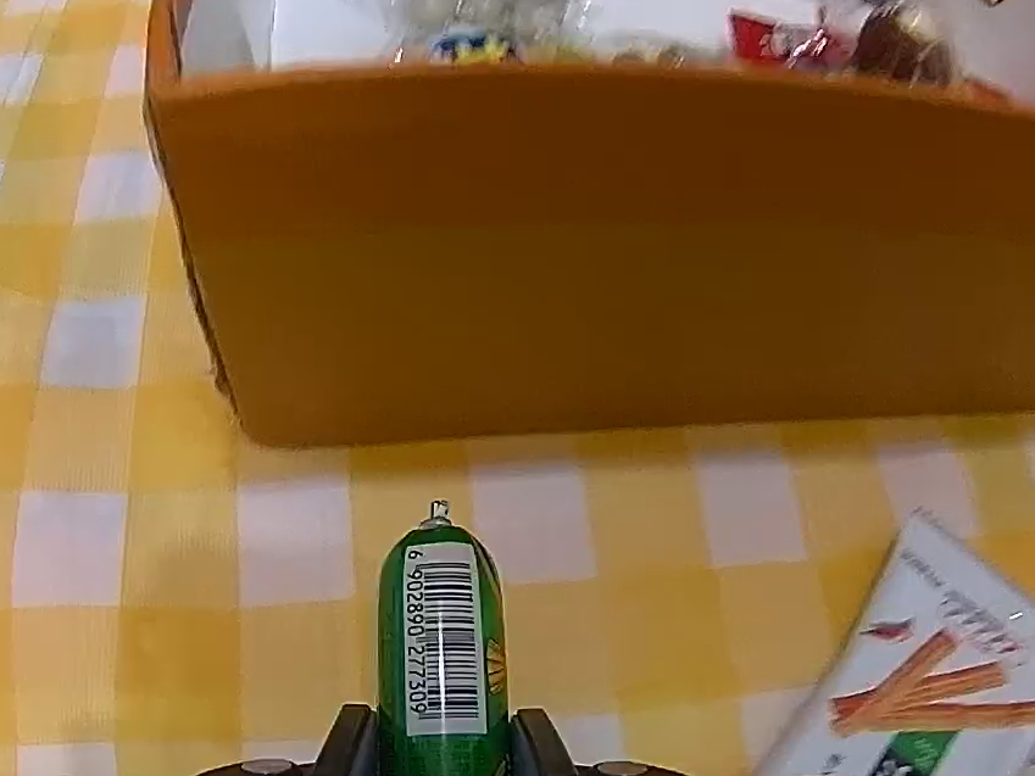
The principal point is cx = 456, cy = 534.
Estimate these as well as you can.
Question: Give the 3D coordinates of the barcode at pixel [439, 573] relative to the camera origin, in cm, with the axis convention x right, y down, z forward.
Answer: -0.3, 0.9, 14.8

